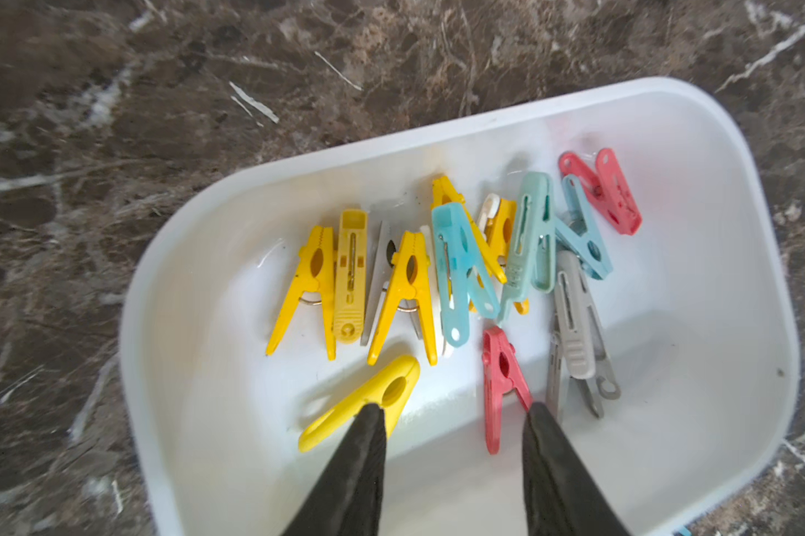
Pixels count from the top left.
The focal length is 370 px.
Current distance from fingertips to the storage box at (x=689, y=342)? In inches, please. Answer in JSON.
Answer: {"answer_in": 7.0}
